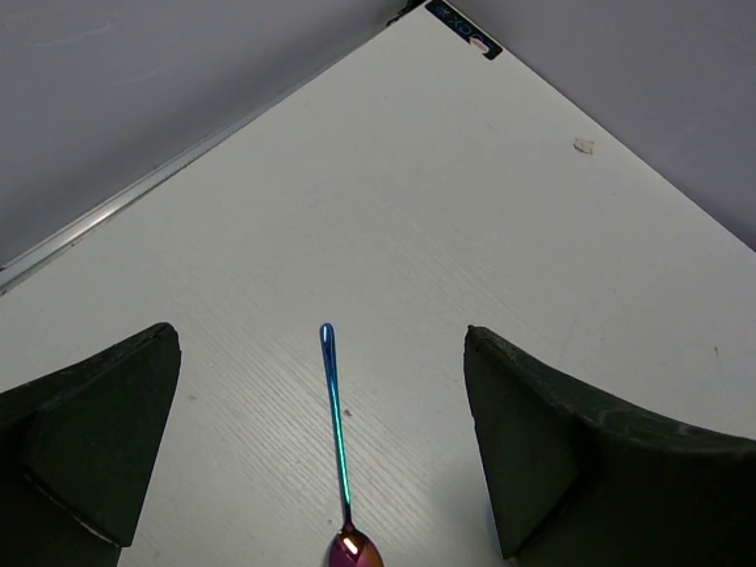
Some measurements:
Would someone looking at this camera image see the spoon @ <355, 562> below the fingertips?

yes

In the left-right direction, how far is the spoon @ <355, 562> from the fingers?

right by 17mm

